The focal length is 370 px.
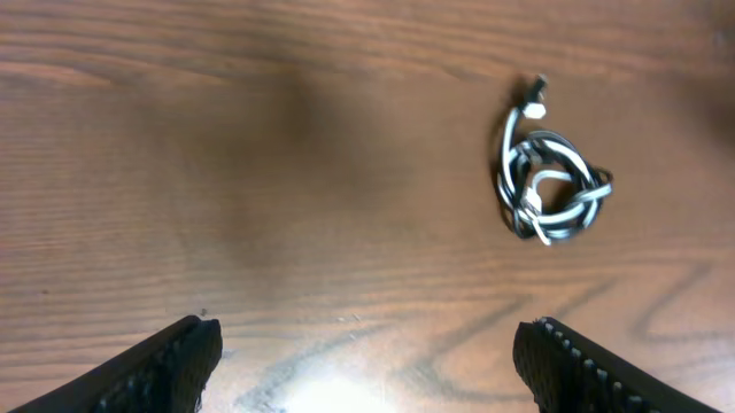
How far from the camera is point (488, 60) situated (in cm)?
31.9

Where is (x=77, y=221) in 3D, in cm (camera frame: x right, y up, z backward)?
(-18.2, -0.9, -22.9)

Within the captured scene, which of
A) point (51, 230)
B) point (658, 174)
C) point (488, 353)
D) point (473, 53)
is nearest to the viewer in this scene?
point (51, 230)

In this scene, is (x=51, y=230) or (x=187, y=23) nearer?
(x=51, y=230)

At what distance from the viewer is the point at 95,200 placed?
234 millimetres

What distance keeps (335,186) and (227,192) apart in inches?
2.92

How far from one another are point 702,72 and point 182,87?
49.0cm

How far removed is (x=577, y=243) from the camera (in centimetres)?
31.2

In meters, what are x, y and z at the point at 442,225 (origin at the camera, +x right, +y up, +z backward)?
(0.056, -0.014, -0.286)

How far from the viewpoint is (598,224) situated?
0.320m

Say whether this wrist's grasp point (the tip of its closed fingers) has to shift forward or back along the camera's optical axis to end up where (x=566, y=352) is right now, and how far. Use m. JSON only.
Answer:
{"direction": "back", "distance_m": 0.017}

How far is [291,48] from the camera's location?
279mm

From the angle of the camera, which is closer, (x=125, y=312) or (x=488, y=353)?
(x=125, y=312)

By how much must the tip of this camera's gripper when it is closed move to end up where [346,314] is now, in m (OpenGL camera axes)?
(-0.016, -0.041, -0.164)

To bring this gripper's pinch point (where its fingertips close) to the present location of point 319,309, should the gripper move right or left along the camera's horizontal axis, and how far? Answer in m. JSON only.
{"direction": "left", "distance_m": 0.033}

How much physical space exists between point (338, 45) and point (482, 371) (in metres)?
0.271

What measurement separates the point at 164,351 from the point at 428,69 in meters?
0.283

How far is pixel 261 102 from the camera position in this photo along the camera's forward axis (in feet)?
0.878

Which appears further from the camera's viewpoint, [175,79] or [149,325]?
[175,79]

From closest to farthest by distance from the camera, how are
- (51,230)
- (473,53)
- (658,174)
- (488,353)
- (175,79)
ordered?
1. (51,230)
2. (175,79)
3. (488,353)
4. (473,53)
5. (658,174)

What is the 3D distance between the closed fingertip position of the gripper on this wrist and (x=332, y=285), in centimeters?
16.8

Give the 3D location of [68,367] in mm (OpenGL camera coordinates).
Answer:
(-178, -95, -218)

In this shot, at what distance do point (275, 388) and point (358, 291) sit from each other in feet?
0.271

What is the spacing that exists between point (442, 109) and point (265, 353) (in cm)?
22.4

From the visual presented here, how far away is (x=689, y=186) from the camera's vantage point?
35.1cm

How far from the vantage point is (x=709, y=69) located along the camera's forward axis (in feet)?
1.253

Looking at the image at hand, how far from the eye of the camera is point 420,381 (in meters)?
0.265
